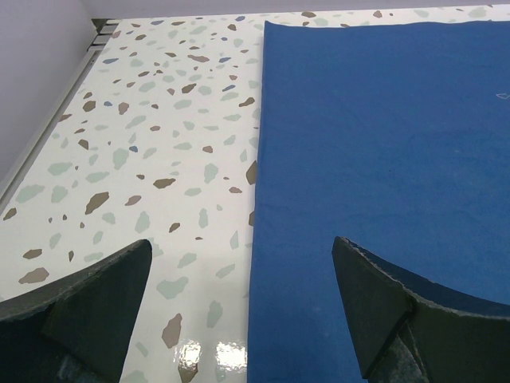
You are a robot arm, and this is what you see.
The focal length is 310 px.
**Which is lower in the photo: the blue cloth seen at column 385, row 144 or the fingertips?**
the fingertips

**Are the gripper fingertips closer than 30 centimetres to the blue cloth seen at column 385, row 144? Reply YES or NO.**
YES

